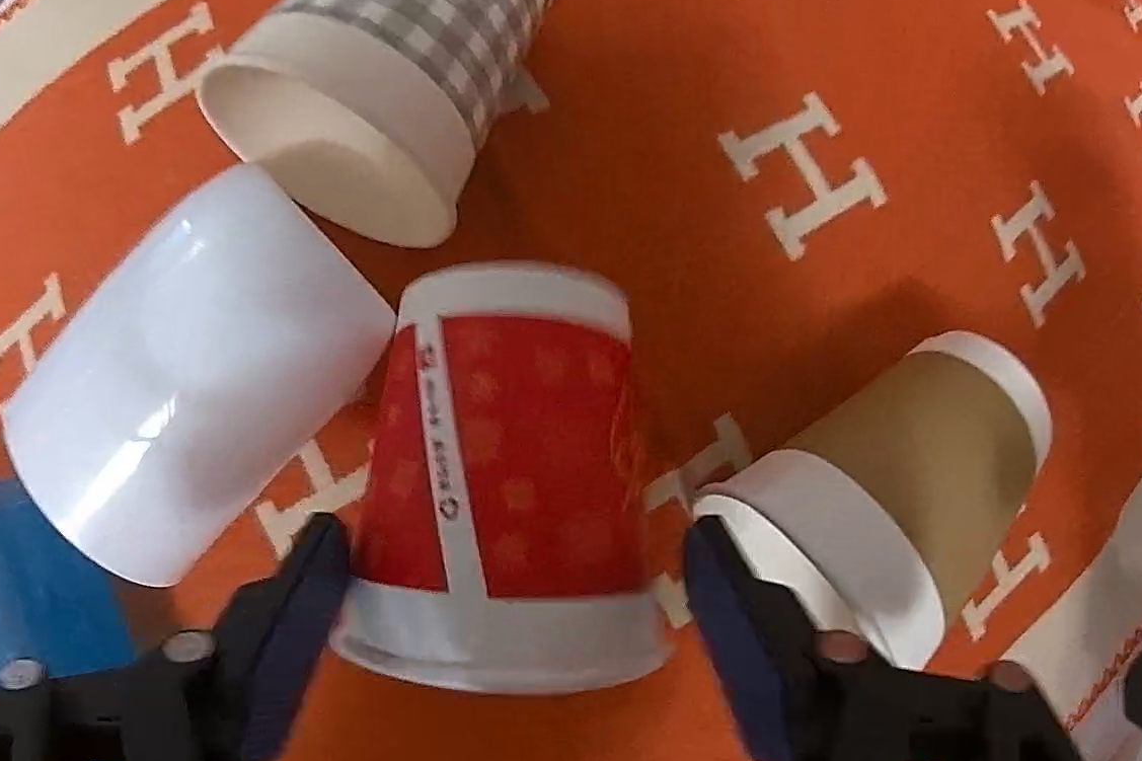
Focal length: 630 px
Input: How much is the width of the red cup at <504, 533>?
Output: approx. 5.3 cm
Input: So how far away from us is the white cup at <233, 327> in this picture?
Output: approx. 12.2 cm
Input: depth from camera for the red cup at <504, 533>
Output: approx. 10.6 cm
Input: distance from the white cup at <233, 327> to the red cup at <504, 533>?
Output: approx. 7.1 cm
